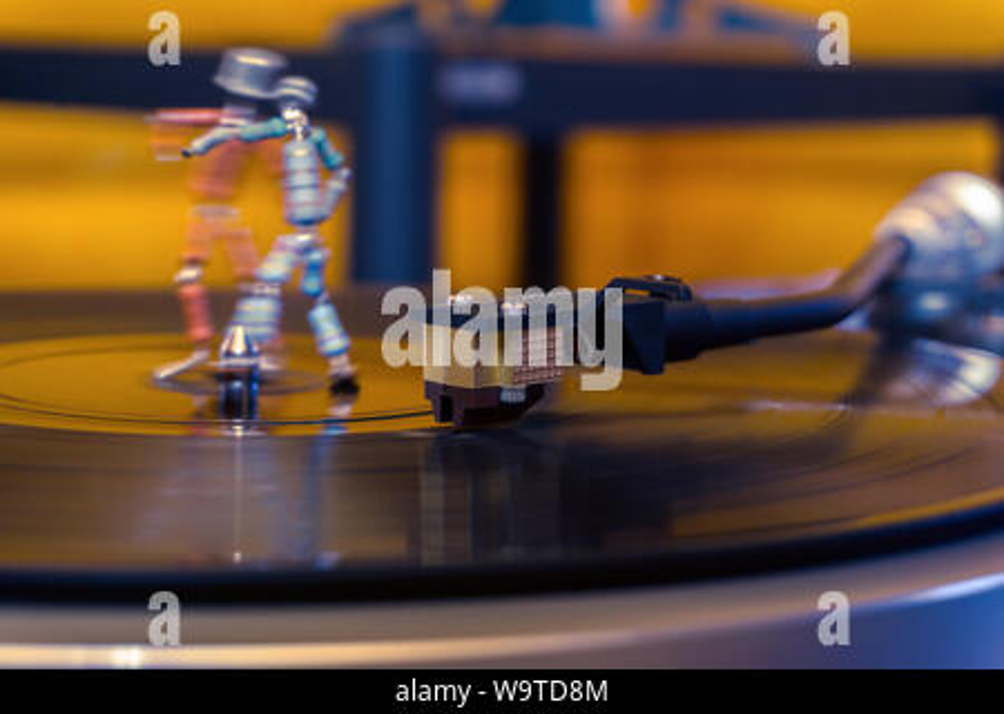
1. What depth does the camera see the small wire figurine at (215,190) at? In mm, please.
About 435 millimetres.
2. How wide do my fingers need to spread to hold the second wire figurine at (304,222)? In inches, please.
About 1.1 inches.
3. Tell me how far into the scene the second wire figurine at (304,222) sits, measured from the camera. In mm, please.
About 412 millimetres.
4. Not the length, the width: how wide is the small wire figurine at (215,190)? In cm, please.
About 2.2 centimetres.
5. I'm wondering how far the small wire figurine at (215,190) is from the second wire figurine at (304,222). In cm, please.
About 3.0 centimetres.
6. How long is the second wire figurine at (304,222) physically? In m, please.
About 0.054 metres.
